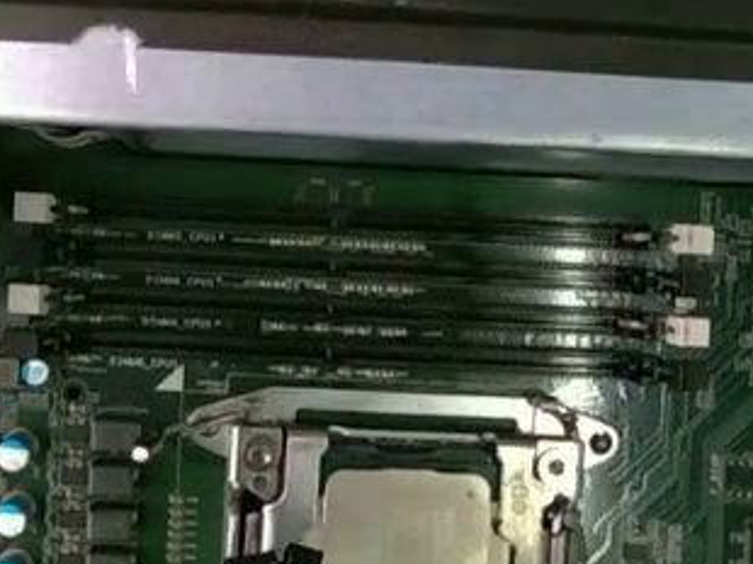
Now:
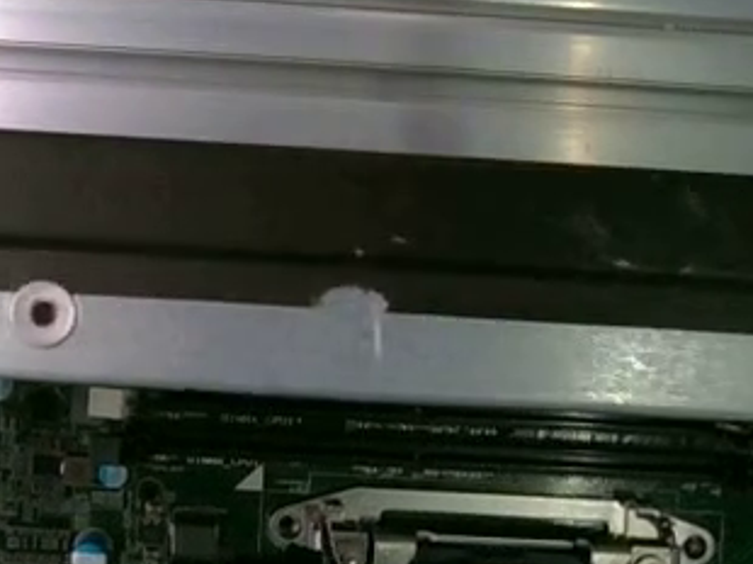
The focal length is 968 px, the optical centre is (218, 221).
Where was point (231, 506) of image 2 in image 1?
[152, 406]
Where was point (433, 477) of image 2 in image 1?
[346, 376]
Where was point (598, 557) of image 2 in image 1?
[504, 451]
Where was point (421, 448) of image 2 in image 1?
[333, 347]
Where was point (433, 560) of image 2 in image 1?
[345, 453]
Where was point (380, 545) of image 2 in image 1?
[293, 440]
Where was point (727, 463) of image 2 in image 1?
[628, 358]
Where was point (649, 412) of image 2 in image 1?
[378, 135]
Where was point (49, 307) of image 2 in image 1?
out of view
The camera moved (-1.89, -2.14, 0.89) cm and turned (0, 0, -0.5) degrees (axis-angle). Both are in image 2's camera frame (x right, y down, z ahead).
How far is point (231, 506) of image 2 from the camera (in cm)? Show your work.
In image 1: (152, 406)
Lens distortion: small
With the camera's turn undone = (152, 406) rotated by (0, 0, 0.5) degrees = (150, 405)
Shift in y = 405 − 506 = -101 px
Pixels from centre = 405 − 221 = 184 px
Depth = (focal length × move down − pixels from centre × move ahead) / shift = (968 × (-2.14) − 184 × 0.89) / (-101) = (-2071.52 − 163.76) / (-101) = -2235.28 / (-101) = 22.1 cm
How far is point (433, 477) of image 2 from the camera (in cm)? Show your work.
In image 1: (346, 376)
Lens distortion: small
With the camera's turn undone = (346, 376) rotated by (0, 0, 0.5) degrees = (345, 377)
Shift in y = 377 − 477 = -100 px
Pixels from centre = 377 − 221 = 156 px
Depth = (focal length × move down − pixels from centre × move ahead) / shift = (968 × (-2.14) − 156 × 0.89) / (-100) = (-2071.52 − 138.84) / (-100) = -2210.36 / (-100) = 22.1 cm
